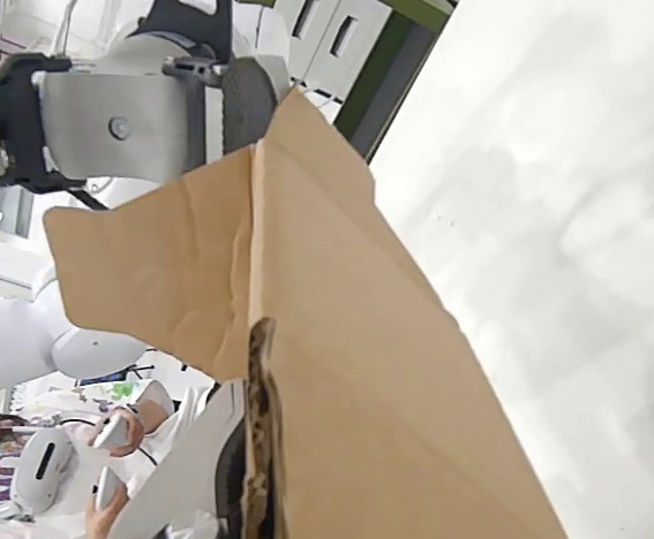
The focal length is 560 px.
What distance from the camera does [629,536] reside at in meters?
0.221

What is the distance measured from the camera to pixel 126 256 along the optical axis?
0.143 m

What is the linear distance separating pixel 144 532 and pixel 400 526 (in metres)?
0.041

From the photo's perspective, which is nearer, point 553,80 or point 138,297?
point 138,297

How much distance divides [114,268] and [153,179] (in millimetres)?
80

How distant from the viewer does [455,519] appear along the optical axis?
8.1 centimetres

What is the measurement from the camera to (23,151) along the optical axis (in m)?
0.205

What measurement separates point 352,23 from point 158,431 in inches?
49.57

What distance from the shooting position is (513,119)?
16.05 inches

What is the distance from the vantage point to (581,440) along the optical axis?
10.31 inches

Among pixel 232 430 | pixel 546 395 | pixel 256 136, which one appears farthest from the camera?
pixel 546 395

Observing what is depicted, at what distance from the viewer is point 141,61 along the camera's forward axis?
219mm

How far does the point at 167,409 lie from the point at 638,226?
0.898m

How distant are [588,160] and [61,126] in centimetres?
27.1

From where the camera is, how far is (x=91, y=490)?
2.913ft

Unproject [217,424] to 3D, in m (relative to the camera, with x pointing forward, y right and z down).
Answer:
(0.102, -0.021, 0.029)

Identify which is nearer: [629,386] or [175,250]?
[175,250]

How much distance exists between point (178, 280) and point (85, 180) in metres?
0.107

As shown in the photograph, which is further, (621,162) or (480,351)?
(480,351)

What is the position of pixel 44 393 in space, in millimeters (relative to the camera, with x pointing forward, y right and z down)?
(1027, -566, 236)

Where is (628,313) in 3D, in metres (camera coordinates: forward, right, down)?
(0.265, 0.141, 0.020)

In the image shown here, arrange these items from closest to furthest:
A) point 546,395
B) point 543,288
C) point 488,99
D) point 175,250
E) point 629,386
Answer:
1. point 175,250
2. point 629,386
3. point 546,395
4. point 543,288
5. point 488,99

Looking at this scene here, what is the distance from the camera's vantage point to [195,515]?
0.257 ft
